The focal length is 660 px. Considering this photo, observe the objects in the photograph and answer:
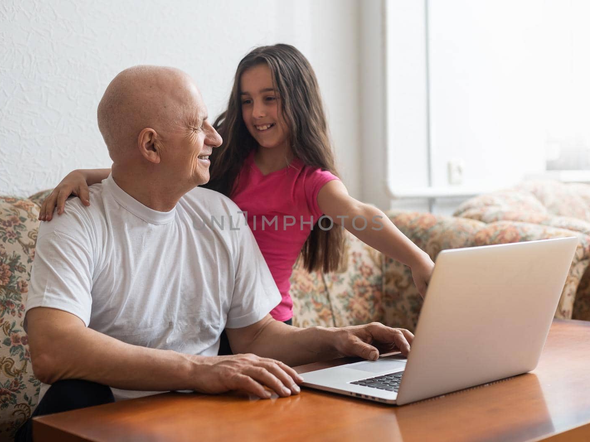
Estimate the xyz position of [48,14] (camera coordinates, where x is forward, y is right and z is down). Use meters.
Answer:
(2.07, -0.77, -0.65)

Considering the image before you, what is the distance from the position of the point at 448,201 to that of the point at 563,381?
8.16 feet

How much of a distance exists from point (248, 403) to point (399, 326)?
179 cm

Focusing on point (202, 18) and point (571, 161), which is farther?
point (571, 161)

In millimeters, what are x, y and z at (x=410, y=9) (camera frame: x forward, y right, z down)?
(3248, 563, -1032)

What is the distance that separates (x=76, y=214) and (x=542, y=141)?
323 cm

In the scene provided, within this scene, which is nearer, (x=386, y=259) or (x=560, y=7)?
(x=386, y=259)

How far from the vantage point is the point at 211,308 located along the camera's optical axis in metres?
1.40

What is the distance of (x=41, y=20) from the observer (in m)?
2.05

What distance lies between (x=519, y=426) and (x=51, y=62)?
1.81 m

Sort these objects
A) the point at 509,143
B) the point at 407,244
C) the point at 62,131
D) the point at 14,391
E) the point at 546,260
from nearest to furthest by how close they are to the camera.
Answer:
1. the point at 546,260
2. the point at 407,244
3. the point at 14,391
4. the point at 62,131
5. the point at 509,143

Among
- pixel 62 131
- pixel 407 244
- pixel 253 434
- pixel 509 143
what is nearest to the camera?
pixel 253 434

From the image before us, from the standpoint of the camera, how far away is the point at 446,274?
0.84 metres

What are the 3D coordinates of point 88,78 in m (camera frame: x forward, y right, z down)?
(2.18, -0.68, -0.47)

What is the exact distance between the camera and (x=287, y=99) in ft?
5.52

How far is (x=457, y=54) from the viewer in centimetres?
343

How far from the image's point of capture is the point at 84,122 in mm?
2177

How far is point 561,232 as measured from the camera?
233 cm

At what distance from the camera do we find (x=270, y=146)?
67.1 inches

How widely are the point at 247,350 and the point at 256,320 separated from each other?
68 mm

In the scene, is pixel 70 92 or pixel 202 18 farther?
pixel 202 18

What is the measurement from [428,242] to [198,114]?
1.49 metres

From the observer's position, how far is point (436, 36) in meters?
3.32
